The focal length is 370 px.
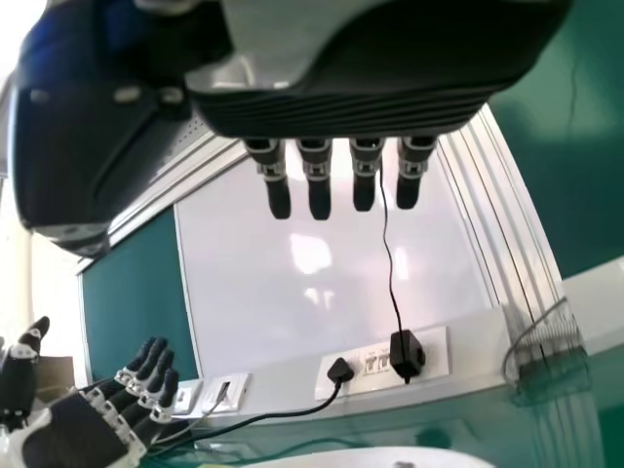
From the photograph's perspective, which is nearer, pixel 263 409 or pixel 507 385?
pixel 507 385

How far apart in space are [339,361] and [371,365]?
53 mm

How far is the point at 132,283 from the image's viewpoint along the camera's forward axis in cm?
98.7

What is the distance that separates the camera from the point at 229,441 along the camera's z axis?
533 mm

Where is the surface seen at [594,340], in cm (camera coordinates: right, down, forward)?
(31.2, 12.7, 36.3)

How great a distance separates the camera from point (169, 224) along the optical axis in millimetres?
931

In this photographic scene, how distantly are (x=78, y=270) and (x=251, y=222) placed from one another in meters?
0.89

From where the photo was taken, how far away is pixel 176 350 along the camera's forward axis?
844 millimetres

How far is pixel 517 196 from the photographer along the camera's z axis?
52.3 cm

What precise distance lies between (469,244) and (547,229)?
0.12 m

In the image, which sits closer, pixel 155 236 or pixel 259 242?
pixel 259 242

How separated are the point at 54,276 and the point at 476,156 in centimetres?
141.8

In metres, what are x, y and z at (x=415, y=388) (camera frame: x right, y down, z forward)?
(0.112, 0.208, 0.464)

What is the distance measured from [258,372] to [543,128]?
0.67 metres

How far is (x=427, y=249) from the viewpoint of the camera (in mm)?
589

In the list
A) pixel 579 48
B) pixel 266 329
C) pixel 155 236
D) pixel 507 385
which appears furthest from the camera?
pixel 155 236

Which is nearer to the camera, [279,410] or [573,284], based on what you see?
[573,284]

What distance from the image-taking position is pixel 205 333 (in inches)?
31.78

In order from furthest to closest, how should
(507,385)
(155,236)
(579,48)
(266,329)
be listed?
(155,236) → (266,329) → (579,48) → (507,385)

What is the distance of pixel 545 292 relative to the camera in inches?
19.04

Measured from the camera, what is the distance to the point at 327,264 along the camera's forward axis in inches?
26.58

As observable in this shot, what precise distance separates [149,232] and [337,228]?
1.996 ft

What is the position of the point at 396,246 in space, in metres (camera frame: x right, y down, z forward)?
(0.108, 0.020, 0.617)
